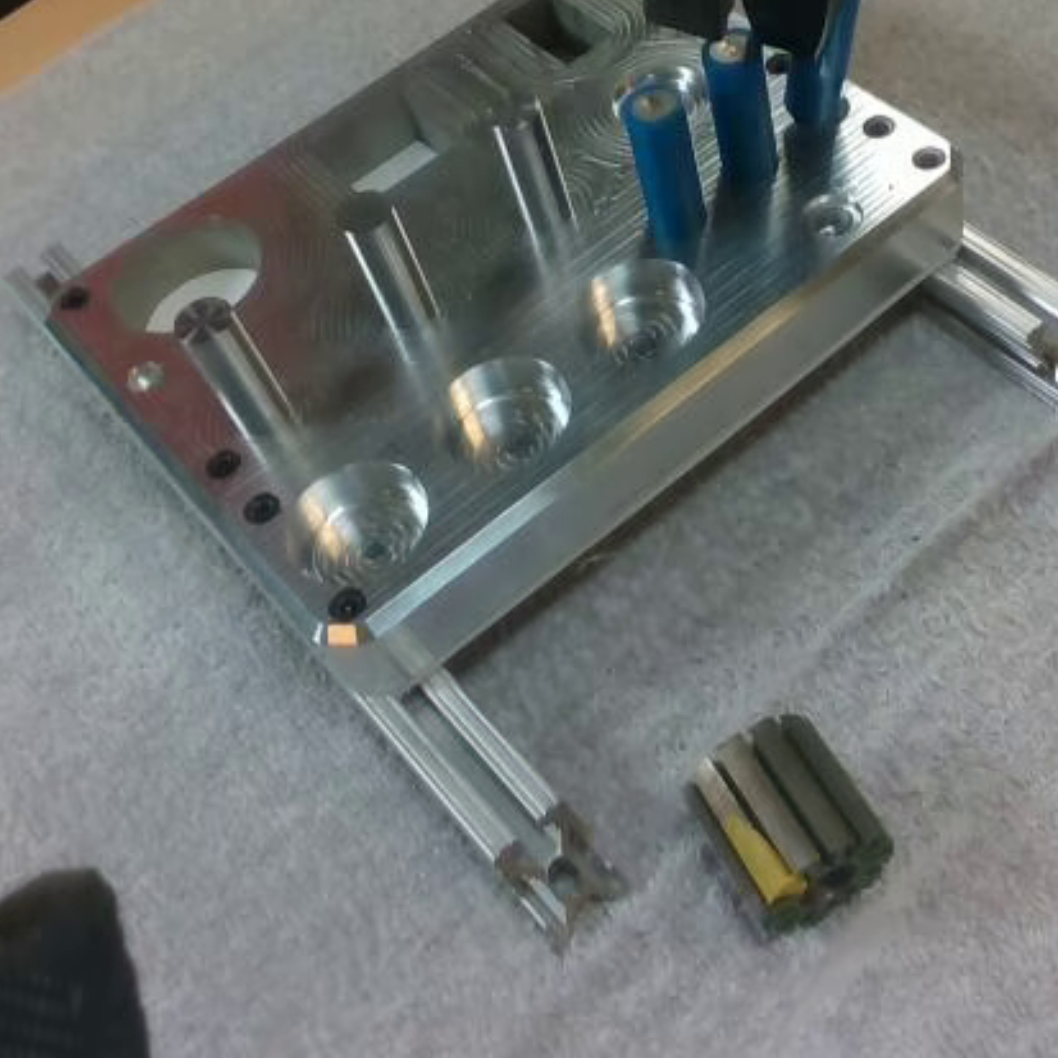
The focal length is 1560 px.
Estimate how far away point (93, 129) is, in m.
0.614
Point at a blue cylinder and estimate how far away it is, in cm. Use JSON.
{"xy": [651, 111], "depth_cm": 43.6}
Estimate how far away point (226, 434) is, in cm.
44.7
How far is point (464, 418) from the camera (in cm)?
43.9
